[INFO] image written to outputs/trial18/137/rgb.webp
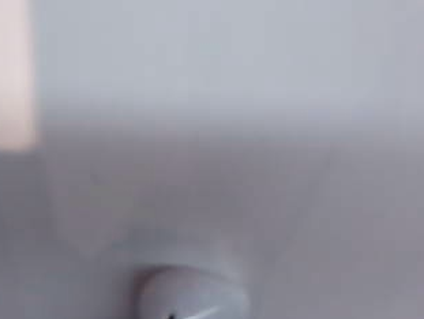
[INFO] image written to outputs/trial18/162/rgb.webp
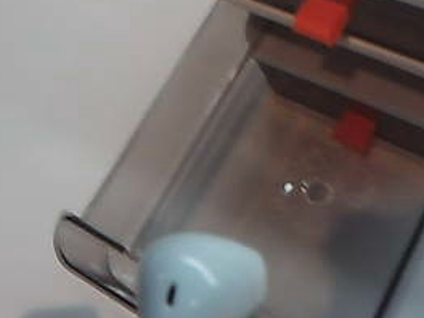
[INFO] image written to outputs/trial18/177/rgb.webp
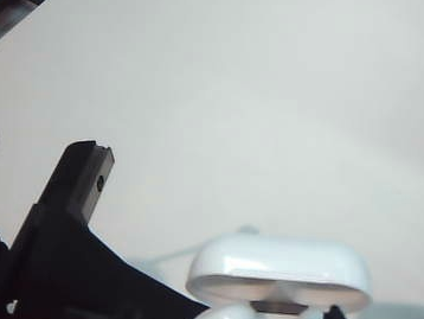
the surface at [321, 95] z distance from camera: 16.1in
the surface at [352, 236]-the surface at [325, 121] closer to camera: the surface at [352, 236]
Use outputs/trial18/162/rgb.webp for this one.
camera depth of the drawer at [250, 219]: 14.5in
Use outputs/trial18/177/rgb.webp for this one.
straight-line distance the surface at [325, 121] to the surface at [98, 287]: 10.5in
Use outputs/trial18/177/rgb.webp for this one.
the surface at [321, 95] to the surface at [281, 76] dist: 1.8in
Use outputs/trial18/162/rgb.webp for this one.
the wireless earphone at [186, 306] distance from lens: 3.6in
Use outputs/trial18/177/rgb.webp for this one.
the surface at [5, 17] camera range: 104.5in
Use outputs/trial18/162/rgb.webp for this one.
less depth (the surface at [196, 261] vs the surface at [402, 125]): the surface at [196, 261]
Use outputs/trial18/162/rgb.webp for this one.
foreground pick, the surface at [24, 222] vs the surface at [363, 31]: the surface at [363, 31]
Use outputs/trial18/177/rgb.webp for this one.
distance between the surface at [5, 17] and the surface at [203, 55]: 95.3in
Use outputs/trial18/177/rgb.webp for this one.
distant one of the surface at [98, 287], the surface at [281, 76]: the surface at [281, 76]
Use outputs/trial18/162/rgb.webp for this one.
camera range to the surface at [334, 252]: 13.8in
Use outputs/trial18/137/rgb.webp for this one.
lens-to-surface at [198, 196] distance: 3.9in
